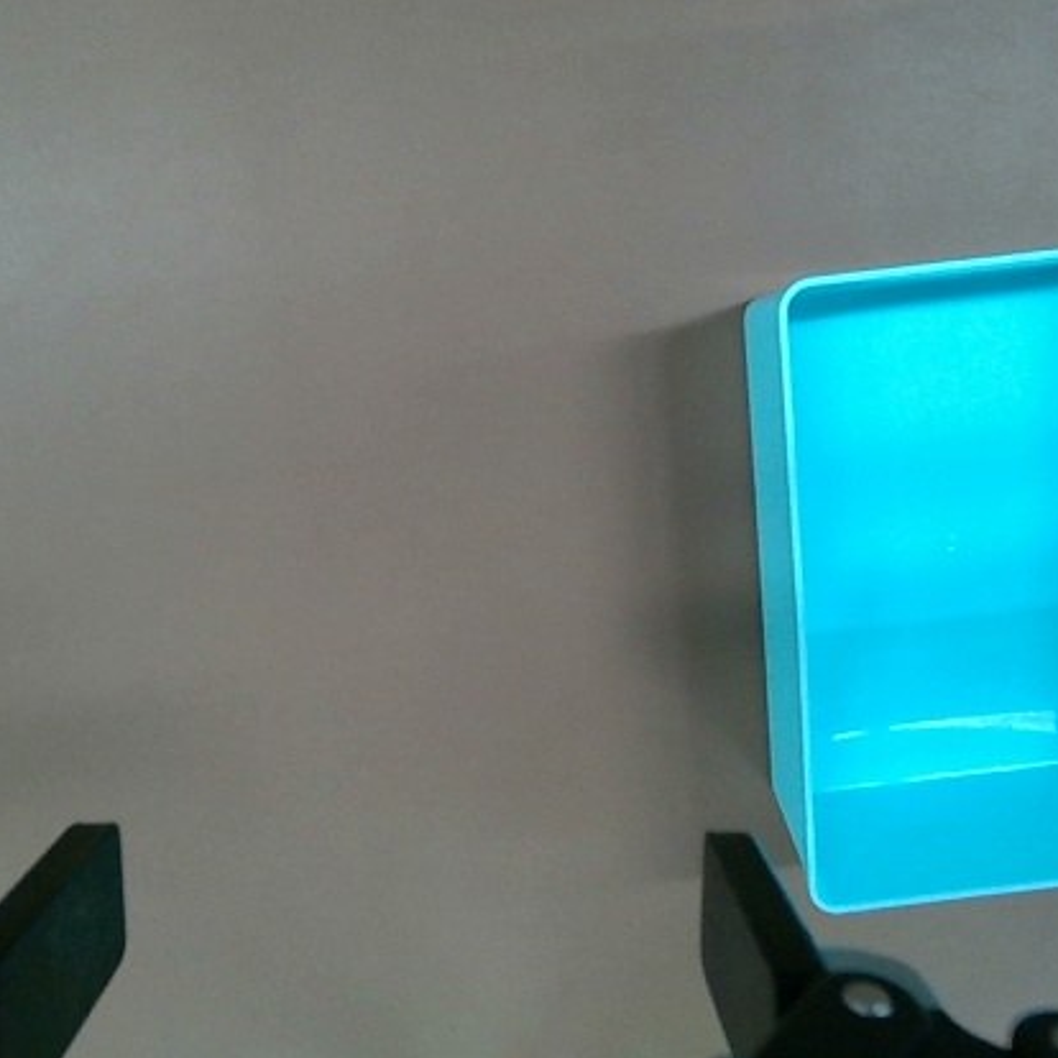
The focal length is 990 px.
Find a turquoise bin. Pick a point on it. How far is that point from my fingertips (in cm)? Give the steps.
Where the fingertips would meet: at (421, 849), depth: about 16.4 cm
Turquoise bin: at (1023, 458), depth: about 56.2 cm
Ahead = object depth - fingertip depth = 56.2 - 16.4 = 39.8 cm
Right of the fingertips: about 31.8 cm
Down from the fingertips: about -7.7 cm
Total distance = sqrt(ahead^2 + right^2 + down^2) = sqrt(39.8^2 + 31.8^2 + (-7.7)^2) = 51.5 cm
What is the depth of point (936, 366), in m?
0.552
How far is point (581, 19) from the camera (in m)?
0.513
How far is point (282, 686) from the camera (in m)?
0.586
